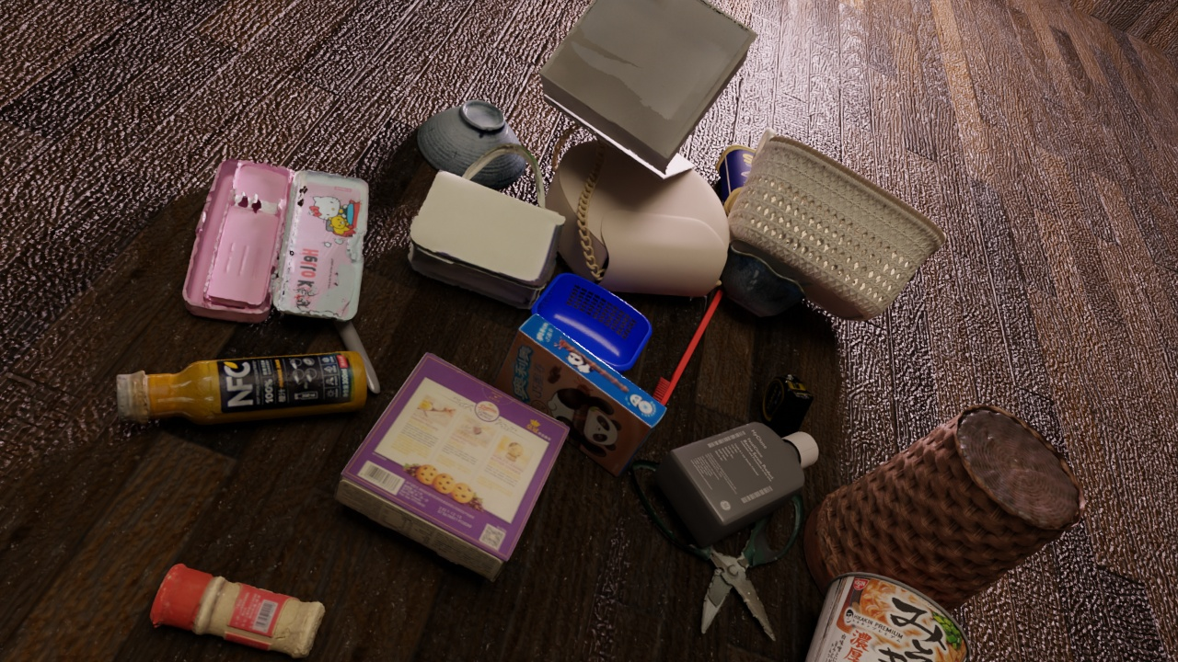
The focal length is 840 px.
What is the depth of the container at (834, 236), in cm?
101.9
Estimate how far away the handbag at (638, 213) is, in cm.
98.6
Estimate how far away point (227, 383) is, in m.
0.665
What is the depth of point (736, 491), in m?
0.788
